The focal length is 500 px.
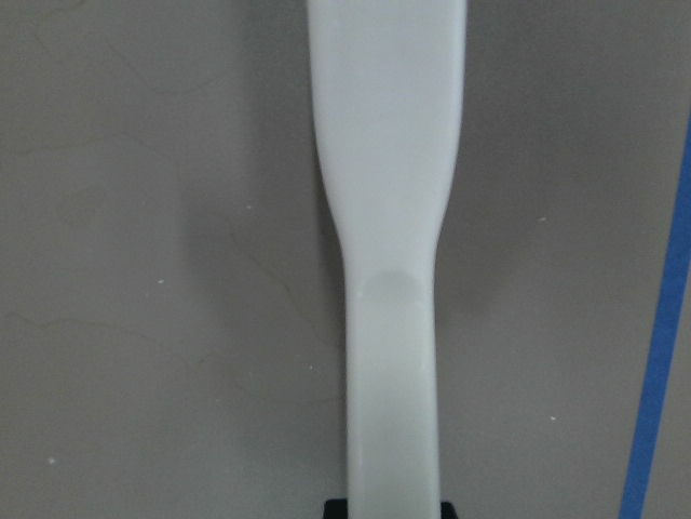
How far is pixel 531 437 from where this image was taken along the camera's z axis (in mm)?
214

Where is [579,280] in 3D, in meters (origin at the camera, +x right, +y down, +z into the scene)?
(0.093, 0.009, 0.200)

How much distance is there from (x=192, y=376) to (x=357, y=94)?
0.475 feet

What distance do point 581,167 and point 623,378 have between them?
91mm

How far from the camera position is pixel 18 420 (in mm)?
217

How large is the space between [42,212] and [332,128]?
139mm

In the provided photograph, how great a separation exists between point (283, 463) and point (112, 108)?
0.161m

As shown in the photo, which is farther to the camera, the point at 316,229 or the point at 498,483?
the point at 498,483

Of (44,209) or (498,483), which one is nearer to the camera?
(44,209)

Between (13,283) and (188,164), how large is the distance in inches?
3.52

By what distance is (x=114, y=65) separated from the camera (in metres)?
0.185

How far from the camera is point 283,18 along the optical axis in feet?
0.594

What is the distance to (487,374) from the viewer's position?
0.209m

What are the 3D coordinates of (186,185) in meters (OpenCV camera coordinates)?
(-0.062, -0.028, 0.194)

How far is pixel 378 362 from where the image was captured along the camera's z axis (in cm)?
12.3

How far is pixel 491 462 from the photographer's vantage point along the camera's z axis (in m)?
0.217

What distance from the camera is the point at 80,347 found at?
20.9 cm

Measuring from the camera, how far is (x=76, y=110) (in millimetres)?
189

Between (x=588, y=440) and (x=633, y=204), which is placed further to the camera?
(x=588, y=440)

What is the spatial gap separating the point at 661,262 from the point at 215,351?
0.184 metres

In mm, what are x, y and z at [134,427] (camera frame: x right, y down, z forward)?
(-92, 74, 217)
